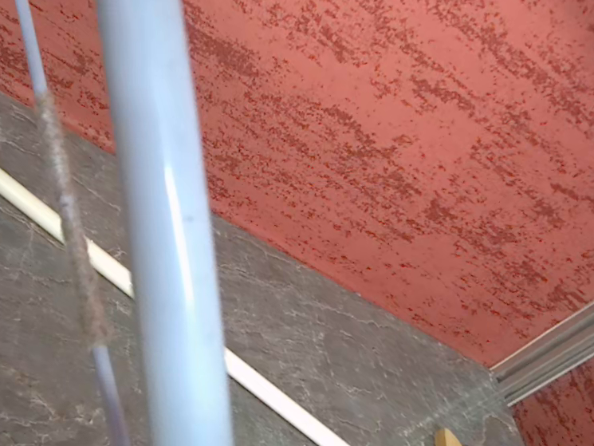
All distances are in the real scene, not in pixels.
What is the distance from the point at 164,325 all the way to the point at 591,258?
26.72 inches

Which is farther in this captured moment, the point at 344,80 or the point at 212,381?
the point at 344,80

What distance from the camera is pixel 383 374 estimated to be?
0.546 m

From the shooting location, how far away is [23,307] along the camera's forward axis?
313 millimetres

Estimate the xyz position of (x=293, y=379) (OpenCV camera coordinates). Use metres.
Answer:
(-0.006, 0.119, 0.451)

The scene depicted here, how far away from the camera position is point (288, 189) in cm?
55.6

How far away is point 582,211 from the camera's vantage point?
61.5 cm

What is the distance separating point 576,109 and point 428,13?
17.2 centimetres

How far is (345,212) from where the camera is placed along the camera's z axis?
1.914 feet

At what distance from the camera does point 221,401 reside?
0.220 feet

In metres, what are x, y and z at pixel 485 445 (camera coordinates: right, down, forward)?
(0.182, 0.207, 0.591)

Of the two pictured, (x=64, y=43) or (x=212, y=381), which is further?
(x=64, y=43)

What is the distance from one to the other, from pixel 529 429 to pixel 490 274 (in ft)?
0.664

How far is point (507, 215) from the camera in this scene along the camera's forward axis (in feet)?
1.997

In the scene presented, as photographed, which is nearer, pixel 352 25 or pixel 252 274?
pixel 352 25

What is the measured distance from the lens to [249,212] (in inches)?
22.39

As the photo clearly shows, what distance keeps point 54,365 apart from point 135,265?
0.284 metres
